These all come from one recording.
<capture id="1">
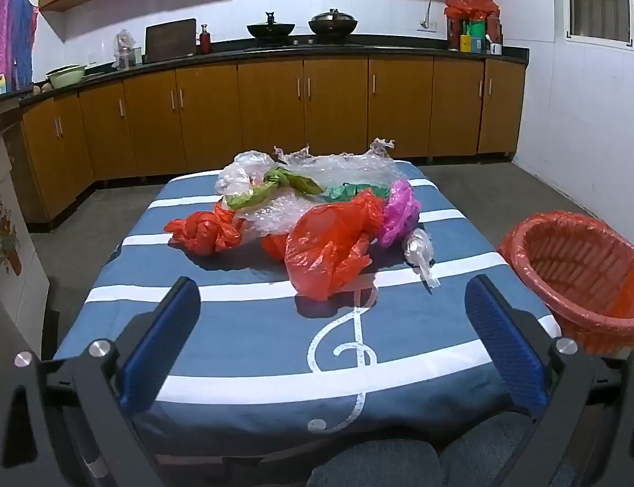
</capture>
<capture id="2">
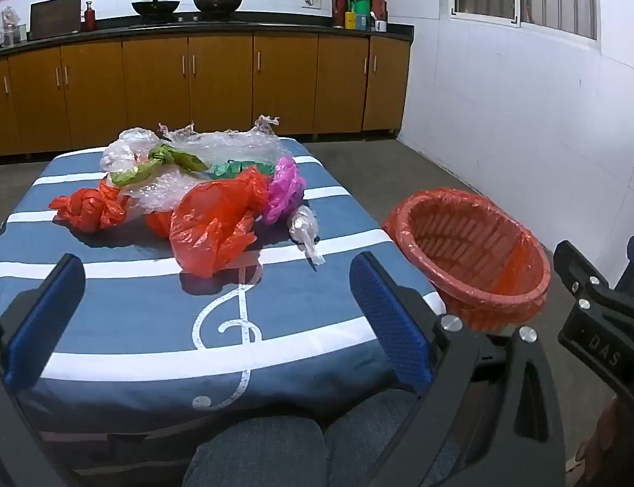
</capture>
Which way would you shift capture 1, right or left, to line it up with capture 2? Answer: left
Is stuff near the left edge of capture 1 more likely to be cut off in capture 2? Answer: yes
